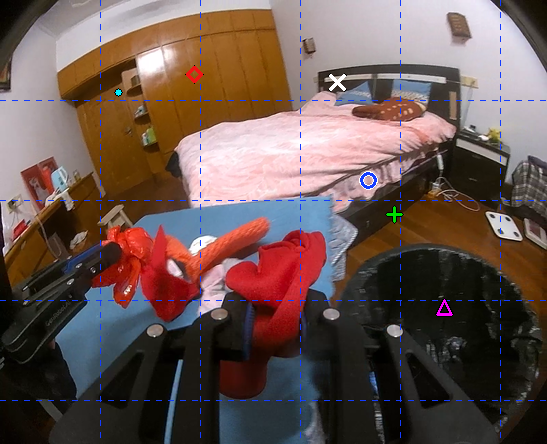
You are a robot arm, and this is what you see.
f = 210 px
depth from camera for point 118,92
About 7.0 feet from the camera.
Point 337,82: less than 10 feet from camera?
Yep.
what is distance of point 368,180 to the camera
It's roughly 2.8 feet from the lens.
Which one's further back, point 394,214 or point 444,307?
Point 394,214, I'd say.
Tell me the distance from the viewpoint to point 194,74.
Looks like 7.4 feet.
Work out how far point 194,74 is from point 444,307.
Around 11.1 feet.
